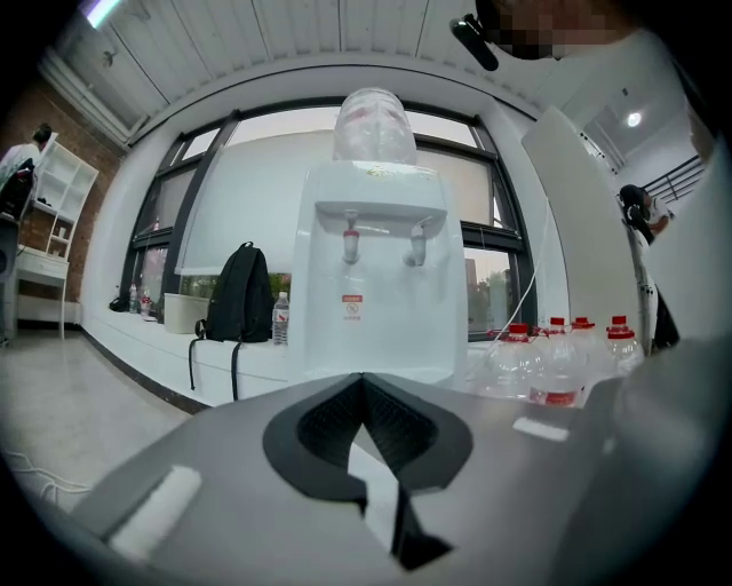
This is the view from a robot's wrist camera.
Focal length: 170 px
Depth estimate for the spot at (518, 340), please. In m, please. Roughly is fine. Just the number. 0.44
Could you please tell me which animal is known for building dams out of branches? The beaver
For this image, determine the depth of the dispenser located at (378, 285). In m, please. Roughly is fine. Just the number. 0.30
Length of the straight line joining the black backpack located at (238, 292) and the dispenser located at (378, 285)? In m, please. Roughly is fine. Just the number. 0.72
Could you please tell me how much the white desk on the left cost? Sorry, the photo can't show its price.
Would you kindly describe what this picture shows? A gripper faces a white water dispenser in front of a large window, with a black backpack and plastic bottles nearby and a few people at the edges of the room.
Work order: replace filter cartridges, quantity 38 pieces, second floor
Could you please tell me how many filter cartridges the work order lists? 38 pieces
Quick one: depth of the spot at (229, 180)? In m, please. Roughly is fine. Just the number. 1.05
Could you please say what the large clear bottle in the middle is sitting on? It is on top of the white water dispenser.
